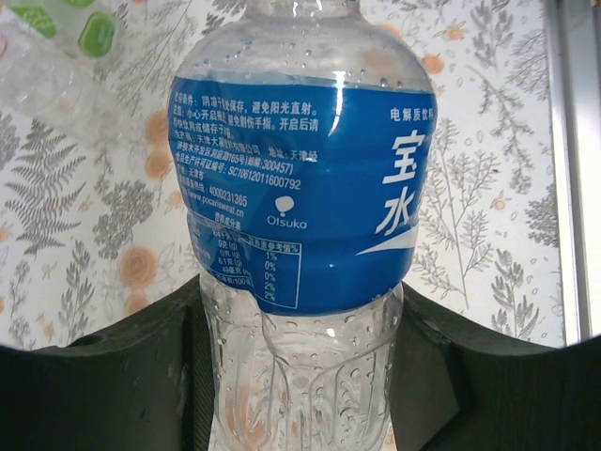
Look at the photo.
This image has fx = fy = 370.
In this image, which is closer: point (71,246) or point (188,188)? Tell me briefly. Point (188,188).
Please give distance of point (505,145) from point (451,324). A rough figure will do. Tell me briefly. Around 12 inches.
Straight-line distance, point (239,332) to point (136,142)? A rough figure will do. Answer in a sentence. It's about 14 inches.
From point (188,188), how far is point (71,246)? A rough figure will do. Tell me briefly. About 14 inches, straight-line.
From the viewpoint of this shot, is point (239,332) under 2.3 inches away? No
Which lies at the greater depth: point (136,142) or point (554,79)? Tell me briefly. point (136,142)
